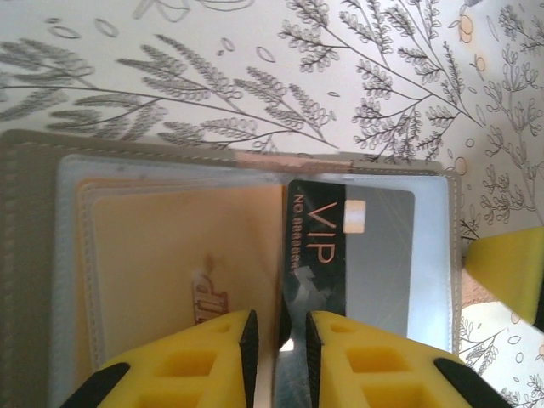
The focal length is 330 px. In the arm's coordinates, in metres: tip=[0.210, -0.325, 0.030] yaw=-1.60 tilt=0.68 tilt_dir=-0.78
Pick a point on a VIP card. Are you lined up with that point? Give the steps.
VIP card: at (357, 255)
Spot straight below the gripper: (275, 322)
Offset right in the picture ≈ 0.031 m
Offset up in the picture ≈ 0.017 m
Picture right, in the arm's axes = (cos(yaw), sin(yaw)) = (cos(-1.60), sin(-1.60)) = (-0.029, -1.000)
Picture up, in the arm's axes = (-sin(yaw), cos(yaw)) = (1.000, -0.029)
Move = offset right × picture right + offset up × picture up = 0.031 × (-0.029, -1.000) + 0.017 × (1.000, -0.029) = (0.016, -0.031) m
Target = tip + move = (0.210, -0.325) + (0.016, -0.031) = (0.226, -0.356) m
Length of the move = √(0.016² + (-0.031)²) = 0.035 m
Lined up (within 0.02 m)? 0.035 ≥ 0.02, so no
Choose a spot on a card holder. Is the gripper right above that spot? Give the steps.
Card holder: at (25, 255)
Spot straight below the gripper: (275, 322)
Offset right in the picture ≈ -0.061 m
Offset up in the picture ≈ 0.023 m
Picture right, in the arm's axes = (cos(yaw), sin(yaw)) = (cos(-1.60), sin(-1.60)) = (-0.029, -1.000)
Picture up, in the arm's axes = (-sin(yaw), cos(yaw)) = (1.000, -0.029)
Move = offset right × picture right + offset up × picture up = -0.061 × (-0.029, -1.000) + 0.023 × (1.000, -0.029) = (0.025, 0.060) m
Target = tip + move = (0.210, -0.325) + (0.025, 0.060) = (0.235, -0.265) m
Length of the move = √(0.025² + 0.060²) = 0.065 m
Lined up (within 0.02 m)? 0.065 ≥ 0.02, so no
